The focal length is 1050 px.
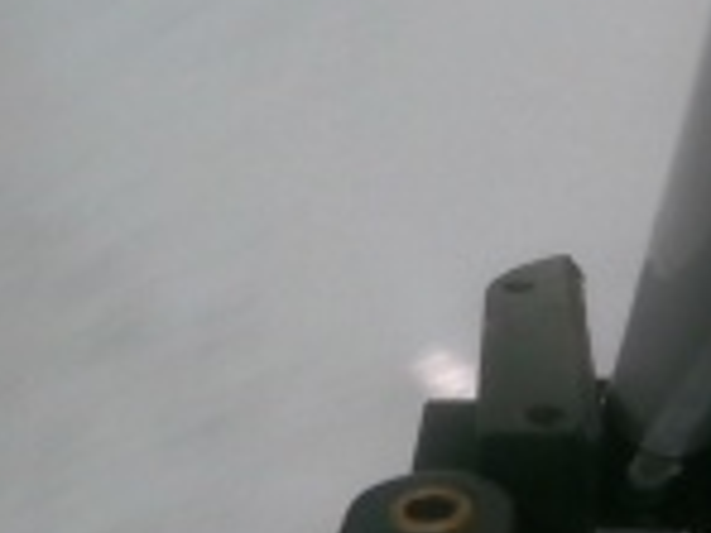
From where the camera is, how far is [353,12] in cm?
17.8

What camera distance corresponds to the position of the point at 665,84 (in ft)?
0.46

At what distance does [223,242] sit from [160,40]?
4.9 centimetres

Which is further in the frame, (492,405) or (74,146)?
(74,146)

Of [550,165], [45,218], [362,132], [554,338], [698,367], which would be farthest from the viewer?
[45,218]

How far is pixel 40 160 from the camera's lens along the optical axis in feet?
0.67

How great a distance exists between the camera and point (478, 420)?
78 millimetres

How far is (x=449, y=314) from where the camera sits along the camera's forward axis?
14.4 centimetres

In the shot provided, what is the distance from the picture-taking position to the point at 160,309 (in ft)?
0.57

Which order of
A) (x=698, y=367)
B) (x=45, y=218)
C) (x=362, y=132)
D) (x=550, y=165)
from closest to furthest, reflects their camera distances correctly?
(x=698, y=367), (x=550, y=165), (x=362, y=132), (x=45, y=218)

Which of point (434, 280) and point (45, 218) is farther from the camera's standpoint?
point (45, 218)

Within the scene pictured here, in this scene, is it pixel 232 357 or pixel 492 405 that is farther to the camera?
pixel 232 357

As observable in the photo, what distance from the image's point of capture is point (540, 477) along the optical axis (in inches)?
2.97

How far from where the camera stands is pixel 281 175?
0.561 feet

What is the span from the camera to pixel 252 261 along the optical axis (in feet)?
0.55

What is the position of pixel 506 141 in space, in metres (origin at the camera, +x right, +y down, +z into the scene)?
(0.022, -0.018, 0.150)

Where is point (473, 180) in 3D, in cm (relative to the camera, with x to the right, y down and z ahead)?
(1.7, -1.2, 15.1)

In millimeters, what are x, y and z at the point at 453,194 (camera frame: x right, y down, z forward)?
(15, -10, 152)

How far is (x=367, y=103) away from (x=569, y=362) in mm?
91

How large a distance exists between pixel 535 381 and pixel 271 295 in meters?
0.08
